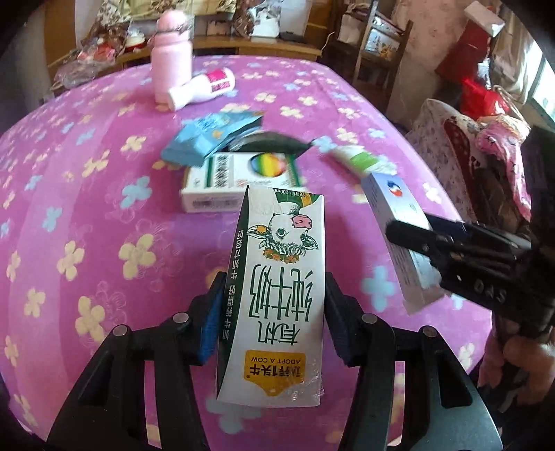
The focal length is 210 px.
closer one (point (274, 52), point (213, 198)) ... Point (213, 198)
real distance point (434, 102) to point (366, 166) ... 87.5 cm
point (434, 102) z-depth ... 63.5 cm
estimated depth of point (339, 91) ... 43.0 cm
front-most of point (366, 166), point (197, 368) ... Point (197, 368)
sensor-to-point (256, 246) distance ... 10.5 cm
